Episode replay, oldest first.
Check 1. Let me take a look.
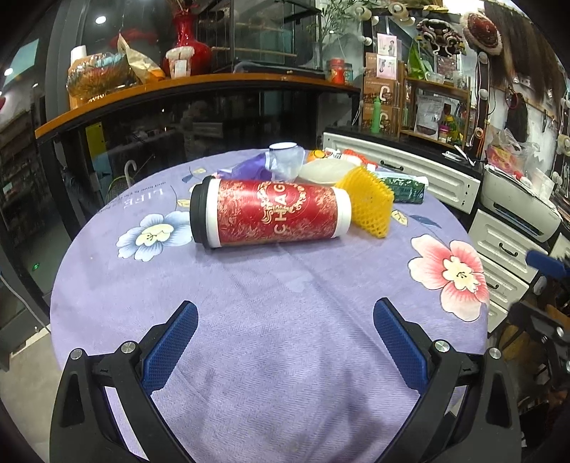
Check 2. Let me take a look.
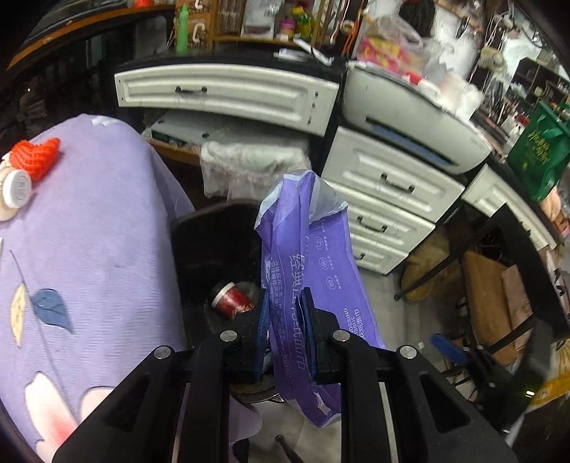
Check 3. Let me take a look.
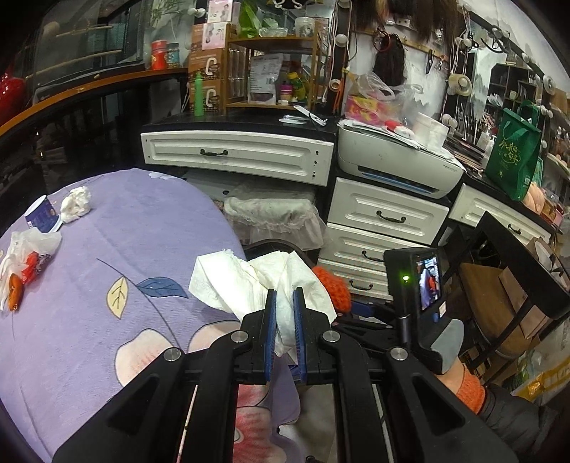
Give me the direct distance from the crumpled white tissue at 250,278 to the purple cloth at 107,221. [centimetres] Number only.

27.9

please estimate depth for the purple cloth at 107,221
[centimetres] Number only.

25.1

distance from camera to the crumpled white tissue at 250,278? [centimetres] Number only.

13.8

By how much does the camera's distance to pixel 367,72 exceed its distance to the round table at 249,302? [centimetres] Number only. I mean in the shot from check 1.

67.8

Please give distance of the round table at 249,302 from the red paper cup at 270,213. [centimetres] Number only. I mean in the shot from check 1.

9.3

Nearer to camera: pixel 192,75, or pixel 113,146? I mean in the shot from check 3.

pixel 192,75

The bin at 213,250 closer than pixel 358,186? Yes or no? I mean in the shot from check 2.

yes

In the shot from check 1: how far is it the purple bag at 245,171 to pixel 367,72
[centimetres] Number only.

113.3

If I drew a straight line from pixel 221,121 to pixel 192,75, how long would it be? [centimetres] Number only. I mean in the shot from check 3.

43.1

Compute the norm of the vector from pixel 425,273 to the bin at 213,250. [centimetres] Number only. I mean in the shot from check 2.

81.5

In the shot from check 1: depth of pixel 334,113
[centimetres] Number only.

133.1

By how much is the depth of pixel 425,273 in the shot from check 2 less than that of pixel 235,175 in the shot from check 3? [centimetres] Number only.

18.0

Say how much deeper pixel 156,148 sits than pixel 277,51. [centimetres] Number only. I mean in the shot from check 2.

25.1

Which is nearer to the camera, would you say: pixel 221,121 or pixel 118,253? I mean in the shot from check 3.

pixel 118,253

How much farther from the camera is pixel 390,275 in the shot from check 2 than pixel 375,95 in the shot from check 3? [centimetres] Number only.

46.4

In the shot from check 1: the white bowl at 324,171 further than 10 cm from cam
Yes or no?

yes

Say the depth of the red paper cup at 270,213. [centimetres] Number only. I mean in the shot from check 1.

22.8

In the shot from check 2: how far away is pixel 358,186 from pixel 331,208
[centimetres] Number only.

49.8

